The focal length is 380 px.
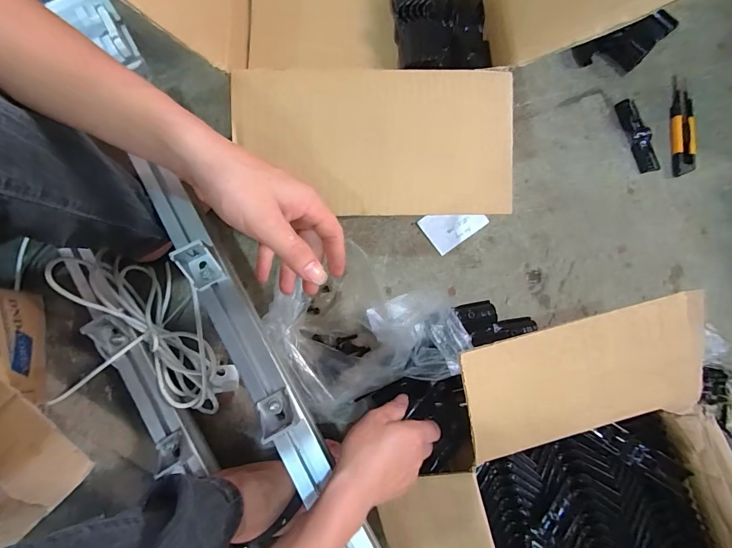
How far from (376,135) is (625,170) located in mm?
511

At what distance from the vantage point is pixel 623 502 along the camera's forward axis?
458 millimetres

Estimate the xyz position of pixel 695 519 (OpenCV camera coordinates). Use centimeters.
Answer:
(39.4, 29.3, 45.2)

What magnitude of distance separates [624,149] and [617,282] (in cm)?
23.3

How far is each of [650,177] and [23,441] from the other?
945mm

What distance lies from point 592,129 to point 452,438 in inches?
21.85

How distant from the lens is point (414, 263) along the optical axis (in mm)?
598

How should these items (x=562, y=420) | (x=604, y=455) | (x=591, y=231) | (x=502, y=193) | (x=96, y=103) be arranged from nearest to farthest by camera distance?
(x=96, y=103)
(x=502, y=193)
(x=562, y=420)
(x=604, y=455)
(x=591, y=231)

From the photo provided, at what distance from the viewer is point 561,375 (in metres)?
0.394

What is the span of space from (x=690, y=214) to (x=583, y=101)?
0.839 ft

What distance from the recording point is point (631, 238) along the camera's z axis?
609 millimetres

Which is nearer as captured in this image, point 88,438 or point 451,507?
point 451,507

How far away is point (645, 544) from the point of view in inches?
17.73

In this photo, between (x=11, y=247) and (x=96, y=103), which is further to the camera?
(x=11, y=247)

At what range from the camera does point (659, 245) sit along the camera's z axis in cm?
60.7

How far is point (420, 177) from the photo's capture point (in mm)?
344

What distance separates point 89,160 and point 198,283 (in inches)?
5.99

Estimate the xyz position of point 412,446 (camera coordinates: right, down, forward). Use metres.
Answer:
(0.047, 0.174, 0.382)

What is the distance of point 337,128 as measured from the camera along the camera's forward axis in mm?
349

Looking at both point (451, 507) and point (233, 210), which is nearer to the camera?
point (233, 210)

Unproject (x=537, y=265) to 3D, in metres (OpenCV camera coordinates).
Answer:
(0.269, -0.013, 0.594)

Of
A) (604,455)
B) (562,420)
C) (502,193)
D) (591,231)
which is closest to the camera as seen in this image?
(502,193)

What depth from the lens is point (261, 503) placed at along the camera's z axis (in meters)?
0.426
